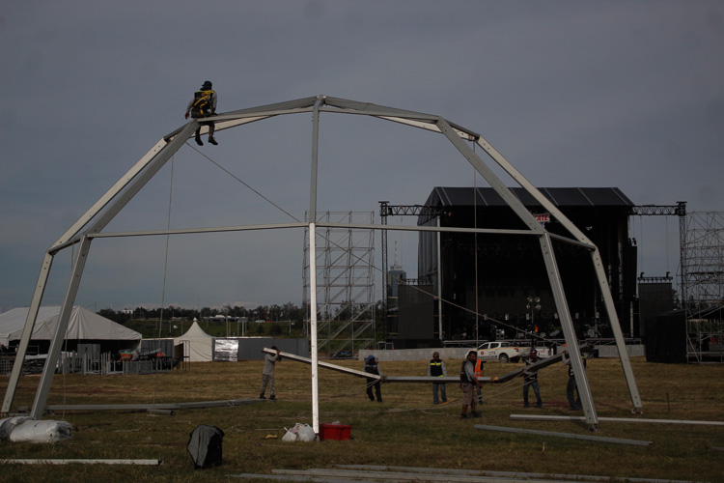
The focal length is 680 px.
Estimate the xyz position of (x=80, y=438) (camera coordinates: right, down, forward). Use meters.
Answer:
(-4.50, 3.14, 10.93)

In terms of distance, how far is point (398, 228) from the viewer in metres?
11.4

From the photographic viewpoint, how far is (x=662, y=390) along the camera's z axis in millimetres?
22438

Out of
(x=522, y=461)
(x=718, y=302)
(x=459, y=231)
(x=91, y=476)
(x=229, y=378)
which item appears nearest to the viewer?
(x=91, y=476)

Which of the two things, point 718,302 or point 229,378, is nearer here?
point 229,378

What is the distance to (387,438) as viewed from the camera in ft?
37.3

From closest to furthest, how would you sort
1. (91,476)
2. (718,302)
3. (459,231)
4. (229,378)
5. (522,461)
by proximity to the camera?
(91,476) < (522,461) < (459,231) < (229,378) < (718,302)

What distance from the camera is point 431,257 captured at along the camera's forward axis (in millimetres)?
48438

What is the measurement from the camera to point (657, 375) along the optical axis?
29344mm

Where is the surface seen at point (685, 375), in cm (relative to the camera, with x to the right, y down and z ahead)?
(1378, 569, 2905)

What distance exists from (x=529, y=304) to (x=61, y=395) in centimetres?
3662

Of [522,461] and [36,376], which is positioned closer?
[522,461]

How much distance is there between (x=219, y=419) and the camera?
1375cm

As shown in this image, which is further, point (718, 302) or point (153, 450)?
point (718, 302)

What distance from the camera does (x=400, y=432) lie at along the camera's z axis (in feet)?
39.8

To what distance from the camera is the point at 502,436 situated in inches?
452

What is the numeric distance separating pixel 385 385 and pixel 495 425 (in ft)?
40.7

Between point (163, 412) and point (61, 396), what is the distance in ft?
25.8

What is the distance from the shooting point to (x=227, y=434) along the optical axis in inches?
454

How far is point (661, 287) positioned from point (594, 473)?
42.1m

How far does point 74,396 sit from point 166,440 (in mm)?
11568

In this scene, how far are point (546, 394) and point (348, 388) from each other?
667 centimetres

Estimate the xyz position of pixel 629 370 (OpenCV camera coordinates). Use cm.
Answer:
(547, 263, 1395)
